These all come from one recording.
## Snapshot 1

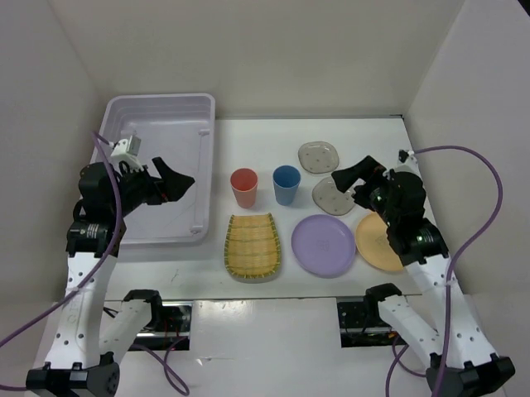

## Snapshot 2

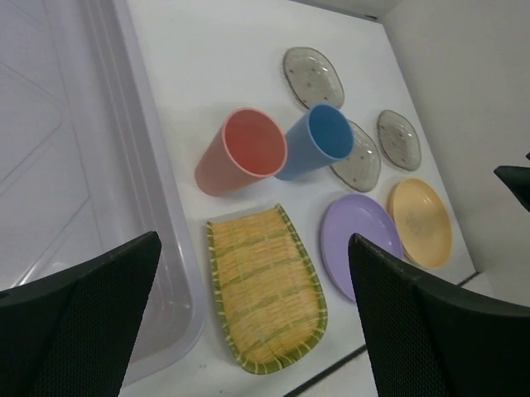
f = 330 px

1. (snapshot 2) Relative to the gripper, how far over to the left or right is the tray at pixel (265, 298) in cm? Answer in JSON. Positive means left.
{"left_cm": -0.6}
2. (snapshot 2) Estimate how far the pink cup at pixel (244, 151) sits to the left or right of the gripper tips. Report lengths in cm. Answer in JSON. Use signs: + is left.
{"left_cm": 2.5}
